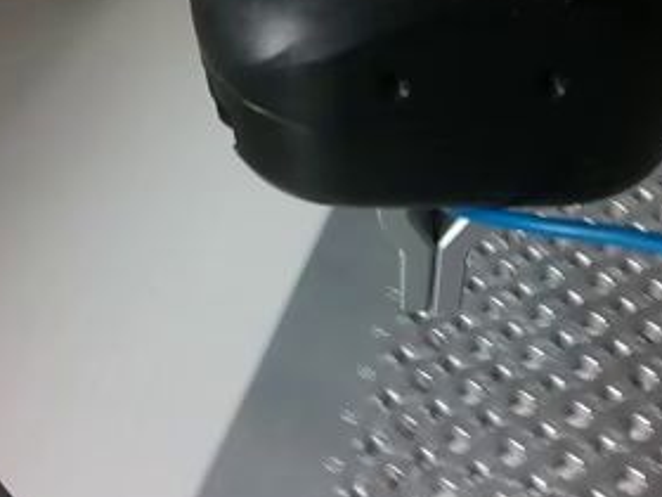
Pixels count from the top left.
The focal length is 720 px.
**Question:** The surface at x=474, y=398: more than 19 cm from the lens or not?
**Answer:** yes

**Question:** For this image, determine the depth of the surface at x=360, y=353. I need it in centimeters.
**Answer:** Close to 29.8 cm.

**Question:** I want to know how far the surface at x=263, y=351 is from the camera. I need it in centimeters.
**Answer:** That's 31.2 cm.

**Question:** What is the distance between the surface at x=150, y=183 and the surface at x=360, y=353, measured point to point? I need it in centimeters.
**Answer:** Best guess: 17.6 cm.

